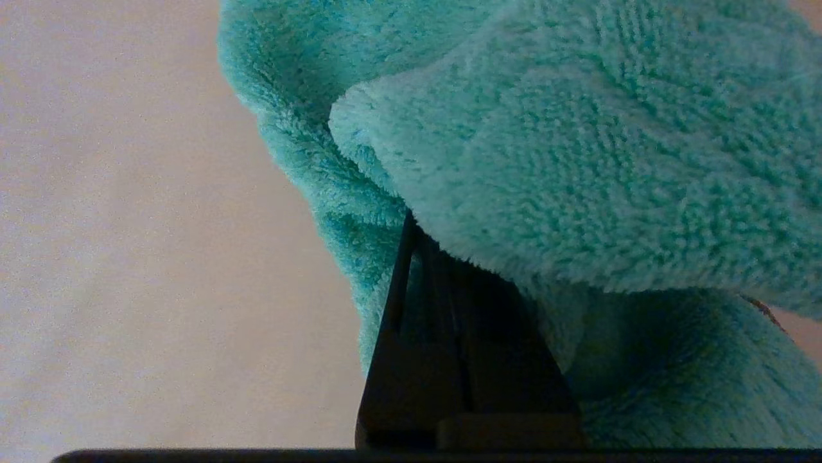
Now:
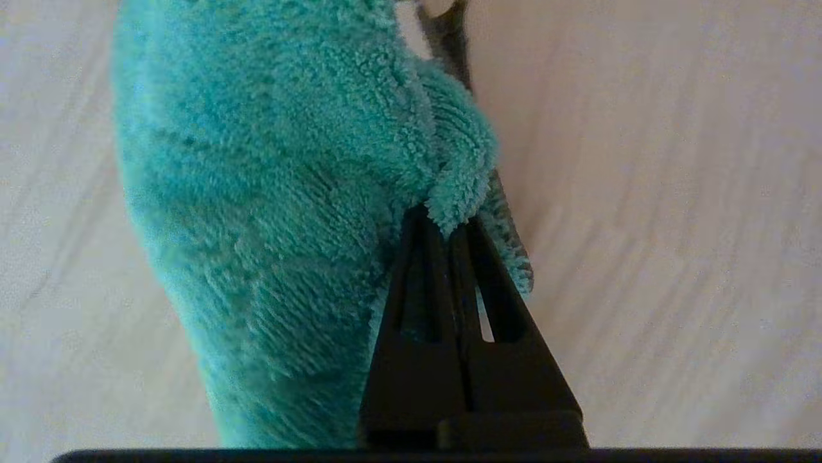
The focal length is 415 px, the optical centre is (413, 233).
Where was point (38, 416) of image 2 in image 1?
out of view
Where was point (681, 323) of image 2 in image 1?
out of view
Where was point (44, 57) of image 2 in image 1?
out of view
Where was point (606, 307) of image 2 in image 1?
out of view
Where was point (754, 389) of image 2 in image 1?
out of view
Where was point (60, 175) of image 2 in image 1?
out of view
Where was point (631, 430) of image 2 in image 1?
out of view
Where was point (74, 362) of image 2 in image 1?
out of view
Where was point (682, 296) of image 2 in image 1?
out of view
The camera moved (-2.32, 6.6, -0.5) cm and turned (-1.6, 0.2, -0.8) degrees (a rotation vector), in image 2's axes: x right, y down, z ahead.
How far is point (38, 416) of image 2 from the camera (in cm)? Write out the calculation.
Match in image 1: out of view, so can't triangulate
Estimated depth: about 14.5 cm
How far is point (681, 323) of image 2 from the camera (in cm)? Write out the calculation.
Match in image 1: out of view, so can't triangulate
Estimated depth: about 13.7 cm
